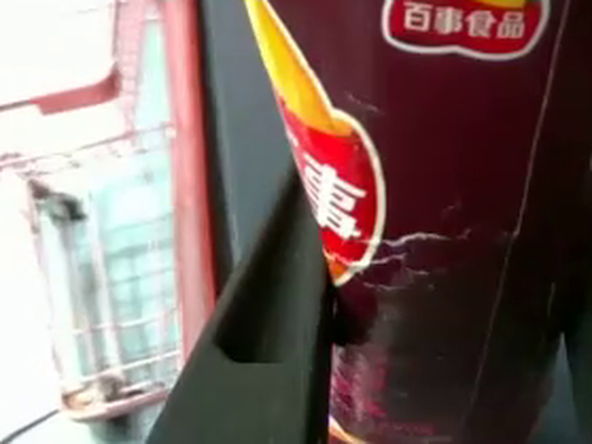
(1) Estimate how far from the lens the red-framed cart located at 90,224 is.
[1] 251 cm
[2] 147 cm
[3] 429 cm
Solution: 2
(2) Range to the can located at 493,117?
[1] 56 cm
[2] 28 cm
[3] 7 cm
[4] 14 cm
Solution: 3
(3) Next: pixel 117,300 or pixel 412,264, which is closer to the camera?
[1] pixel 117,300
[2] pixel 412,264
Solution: 2
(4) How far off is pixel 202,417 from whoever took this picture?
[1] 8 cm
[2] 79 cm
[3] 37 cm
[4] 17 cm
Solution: 1
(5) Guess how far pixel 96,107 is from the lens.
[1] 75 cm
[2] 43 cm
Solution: 1
